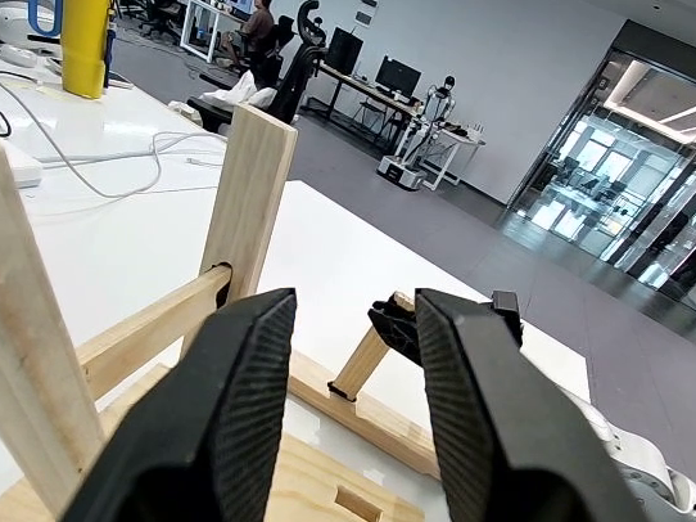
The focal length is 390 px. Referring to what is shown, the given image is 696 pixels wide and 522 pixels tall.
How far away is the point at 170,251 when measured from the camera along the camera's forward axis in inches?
18.89

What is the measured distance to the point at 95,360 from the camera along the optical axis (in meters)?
0.16

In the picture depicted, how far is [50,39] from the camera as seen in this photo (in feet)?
2.92

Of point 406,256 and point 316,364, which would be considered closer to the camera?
point 316,364

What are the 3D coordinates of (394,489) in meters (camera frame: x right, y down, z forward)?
(0.040, 0.193, 0.324)

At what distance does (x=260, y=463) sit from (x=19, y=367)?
9.2cm

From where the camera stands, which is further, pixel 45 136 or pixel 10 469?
pixel 45 136

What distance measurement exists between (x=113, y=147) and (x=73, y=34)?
269 millimetres

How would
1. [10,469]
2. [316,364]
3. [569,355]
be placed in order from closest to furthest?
[10,469] → [316,364] → [569,355]

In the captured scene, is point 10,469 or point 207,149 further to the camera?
point 207,149

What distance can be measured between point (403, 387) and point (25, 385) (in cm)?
37.2

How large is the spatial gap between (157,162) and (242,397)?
0.71 metres

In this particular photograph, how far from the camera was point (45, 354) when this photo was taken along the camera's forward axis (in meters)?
0.12

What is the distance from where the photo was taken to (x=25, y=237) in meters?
0.10

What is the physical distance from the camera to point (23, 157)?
47.9 centimetres

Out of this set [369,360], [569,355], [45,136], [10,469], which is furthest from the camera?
[569,355]

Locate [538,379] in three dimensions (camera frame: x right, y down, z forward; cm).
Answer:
(3.2, 2.0, 6.4)

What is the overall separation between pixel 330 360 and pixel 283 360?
352 mm

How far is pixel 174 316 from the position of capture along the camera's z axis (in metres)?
0.21

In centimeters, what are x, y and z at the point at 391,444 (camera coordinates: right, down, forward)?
(3.9, 16.7, 35.0)

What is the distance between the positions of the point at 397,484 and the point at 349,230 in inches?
19.75

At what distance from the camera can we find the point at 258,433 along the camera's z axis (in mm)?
71

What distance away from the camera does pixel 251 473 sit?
6.8cm
